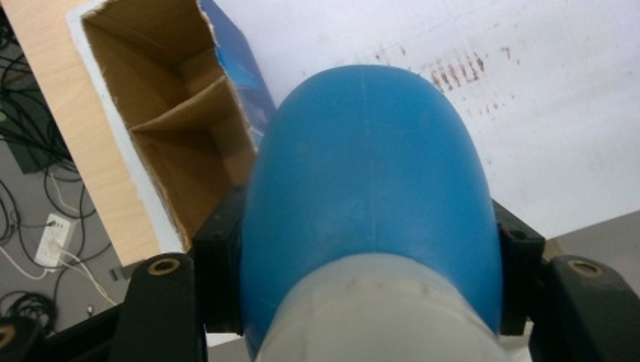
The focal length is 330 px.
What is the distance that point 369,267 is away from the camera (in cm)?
6.1

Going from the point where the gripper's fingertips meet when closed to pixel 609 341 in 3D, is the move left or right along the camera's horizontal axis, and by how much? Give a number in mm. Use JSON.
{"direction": "right", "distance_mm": 36}

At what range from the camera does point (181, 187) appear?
317mm

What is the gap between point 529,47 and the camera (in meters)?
0.388

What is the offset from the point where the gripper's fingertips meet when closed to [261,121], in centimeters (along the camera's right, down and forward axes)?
(-6.4, -6.3, 19.7)

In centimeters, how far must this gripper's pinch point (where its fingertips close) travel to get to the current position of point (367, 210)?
4.2

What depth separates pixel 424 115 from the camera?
8.3cm

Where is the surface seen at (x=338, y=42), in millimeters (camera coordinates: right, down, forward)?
(25, -173, 408)

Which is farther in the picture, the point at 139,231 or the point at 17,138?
the point at 17,138

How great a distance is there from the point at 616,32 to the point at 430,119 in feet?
1.514

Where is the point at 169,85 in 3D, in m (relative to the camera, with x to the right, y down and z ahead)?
(-0.174, -0.112, 0.380)

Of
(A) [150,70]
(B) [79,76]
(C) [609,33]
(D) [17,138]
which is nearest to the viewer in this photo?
(A) [150,70]

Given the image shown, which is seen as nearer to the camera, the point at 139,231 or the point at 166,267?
the point at 166,267

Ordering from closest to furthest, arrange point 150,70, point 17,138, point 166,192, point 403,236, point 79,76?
point 403,236
point 166,192
point 150,70
point 79,76
point 17,138

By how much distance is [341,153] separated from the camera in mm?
77

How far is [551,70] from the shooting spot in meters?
0.389

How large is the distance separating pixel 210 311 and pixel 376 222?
0.045 m

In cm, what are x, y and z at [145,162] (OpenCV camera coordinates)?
(-14.8, -1.6, 27.9)

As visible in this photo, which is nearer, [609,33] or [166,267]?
[166,267]

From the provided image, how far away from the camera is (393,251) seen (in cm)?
6.7

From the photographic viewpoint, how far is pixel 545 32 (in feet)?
1.261

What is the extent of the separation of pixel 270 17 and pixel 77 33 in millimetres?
264

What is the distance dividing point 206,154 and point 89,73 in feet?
0.704

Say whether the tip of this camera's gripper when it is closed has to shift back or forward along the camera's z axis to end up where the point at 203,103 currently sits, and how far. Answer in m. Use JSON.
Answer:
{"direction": "forward", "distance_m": 0.183}

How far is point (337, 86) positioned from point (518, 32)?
0.410 m

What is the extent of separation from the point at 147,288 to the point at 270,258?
0.025 meters

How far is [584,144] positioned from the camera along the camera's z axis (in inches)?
15.57
